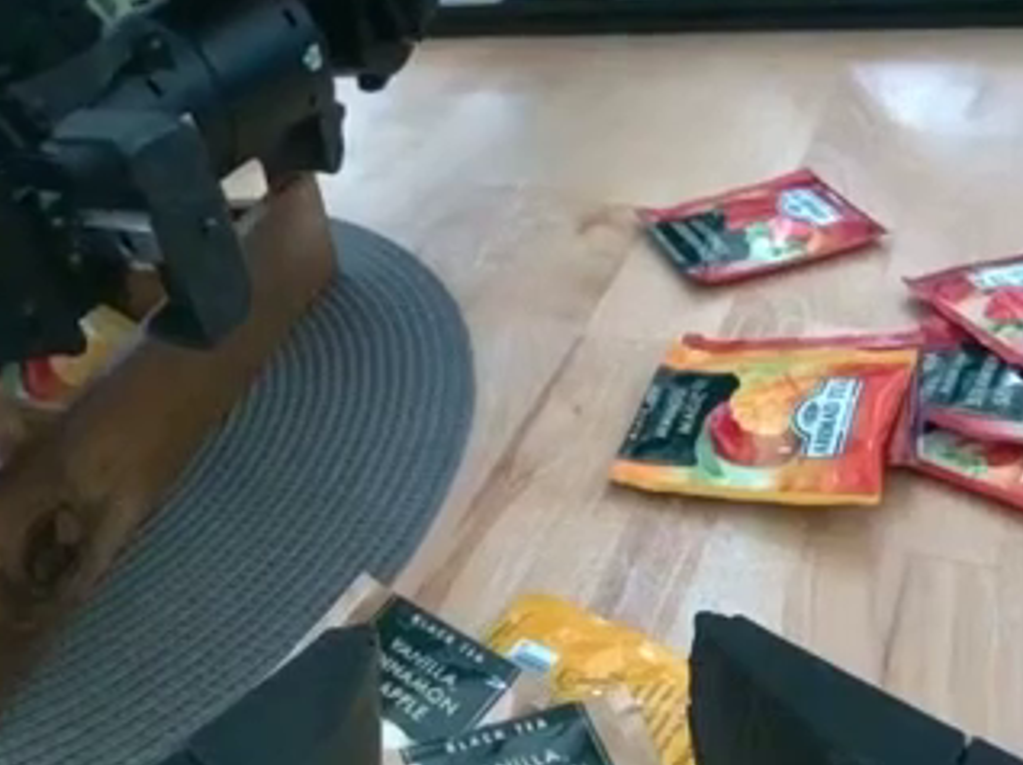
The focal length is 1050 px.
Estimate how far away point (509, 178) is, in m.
0.48
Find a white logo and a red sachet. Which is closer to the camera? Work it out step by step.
White logo: at (825, 416), depth ≈ 29.3 cm
Red sachet: at (776, 226), depth ≈ 39.7 cm
Depths: 29.3 < 39.7
Closer: white logo
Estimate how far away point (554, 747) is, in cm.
23.1
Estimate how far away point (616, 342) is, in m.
0.36
